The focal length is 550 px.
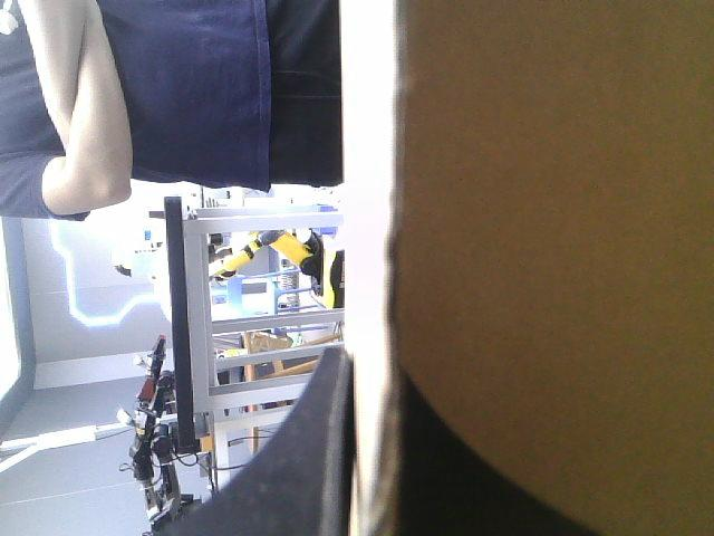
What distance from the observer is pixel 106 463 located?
12.456 feet

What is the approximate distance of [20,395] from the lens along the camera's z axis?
15.961 ft

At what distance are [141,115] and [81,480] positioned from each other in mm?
3570

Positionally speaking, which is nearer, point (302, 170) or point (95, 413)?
point (302, 170)

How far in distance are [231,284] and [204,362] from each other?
2.614 meters

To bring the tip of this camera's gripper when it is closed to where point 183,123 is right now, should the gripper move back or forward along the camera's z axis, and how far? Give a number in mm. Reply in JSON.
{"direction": "forward", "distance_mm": 824}

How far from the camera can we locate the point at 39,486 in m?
3.616

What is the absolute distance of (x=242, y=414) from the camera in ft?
6.898

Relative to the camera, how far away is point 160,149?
953 mm

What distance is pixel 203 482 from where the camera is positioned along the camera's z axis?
2.535 meters

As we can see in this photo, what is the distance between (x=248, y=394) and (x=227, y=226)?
650mm

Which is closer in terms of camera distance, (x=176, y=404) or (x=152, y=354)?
(x=176, y=404)

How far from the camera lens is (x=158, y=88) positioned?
0.917m

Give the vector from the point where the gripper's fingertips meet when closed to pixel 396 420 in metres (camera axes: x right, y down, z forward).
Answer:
(0.005, -0.004, -0.035)

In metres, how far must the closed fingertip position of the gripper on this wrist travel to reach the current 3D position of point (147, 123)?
0.907

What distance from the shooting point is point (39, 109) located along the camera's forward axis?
92.2 cm

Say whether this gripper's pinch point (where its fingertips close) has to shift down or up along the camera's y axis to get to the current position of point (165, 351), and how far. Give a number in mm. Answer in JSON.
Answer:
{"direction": "down", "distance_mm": 476}

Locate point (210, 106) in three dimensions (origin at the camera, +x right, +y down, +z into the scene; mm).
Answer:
(-243, -229, 946)

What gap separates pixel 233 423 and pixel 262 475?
7.049 ft

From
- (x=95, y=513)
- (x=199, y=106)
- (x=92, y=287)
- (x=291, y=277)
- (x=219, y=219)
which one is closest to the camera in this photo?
(x=199, y=106)

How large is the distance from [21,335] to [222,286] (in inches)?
81.04

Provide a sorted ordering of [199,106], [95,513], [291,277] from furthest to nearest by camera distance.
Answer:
[291,277] > [95,513] > [199,106]

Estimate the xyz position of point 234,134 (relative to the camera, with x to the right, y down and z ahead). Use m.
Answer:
(-0.208, -0.188, 0.978)

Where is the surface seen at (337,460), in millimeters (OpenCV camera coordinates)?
(-2, 31, 77)

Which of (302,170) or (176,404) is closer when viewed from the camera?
(302,170)

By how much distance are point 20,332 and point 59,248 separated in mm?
819

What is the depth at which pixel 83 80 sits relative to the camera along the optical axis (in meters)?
0.873
